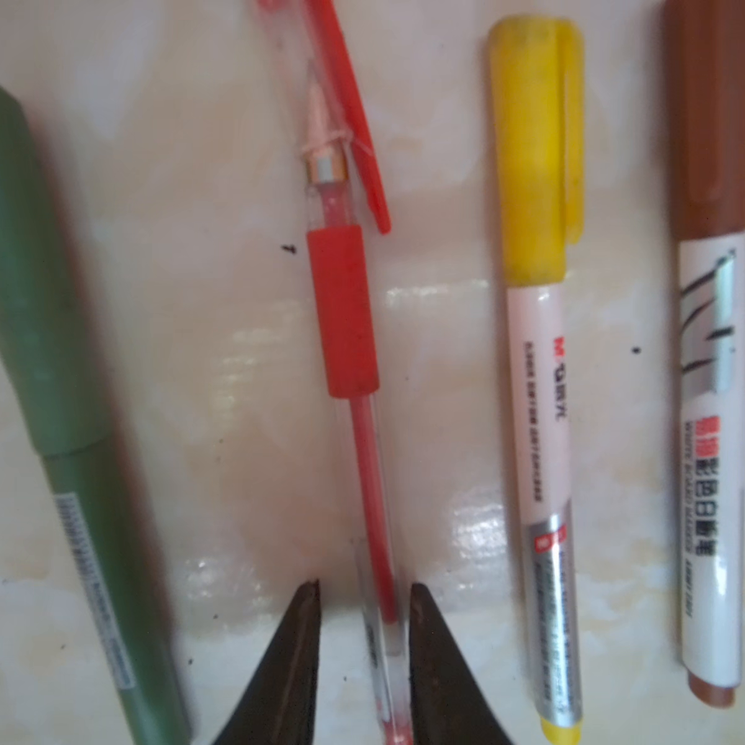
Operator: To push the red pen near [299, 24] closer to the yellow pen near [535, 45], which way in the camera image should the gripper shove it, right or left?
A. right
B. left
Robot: A
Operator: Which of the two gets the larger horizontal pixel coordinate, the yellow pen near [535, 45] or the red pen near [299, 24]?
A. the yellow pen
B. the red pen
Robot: A
